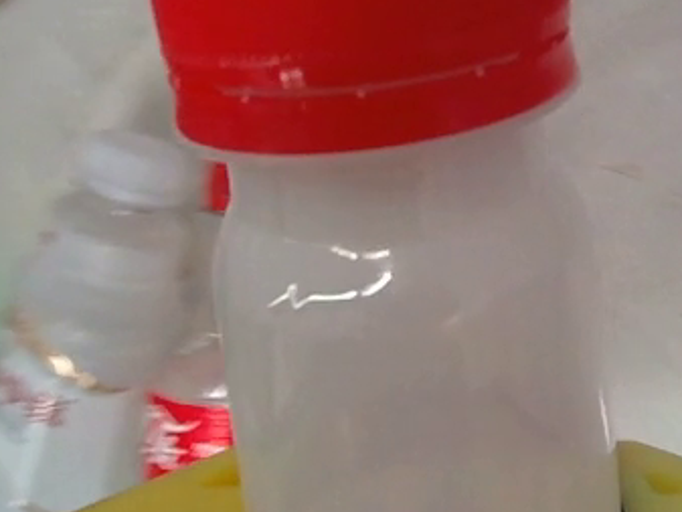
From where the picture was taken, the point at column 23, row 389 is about 0.32m away.
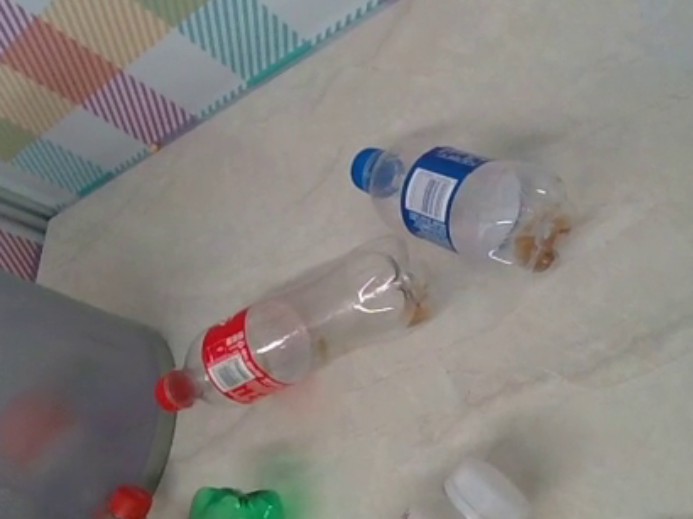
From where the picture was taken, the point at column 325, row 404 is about 0.45m away.
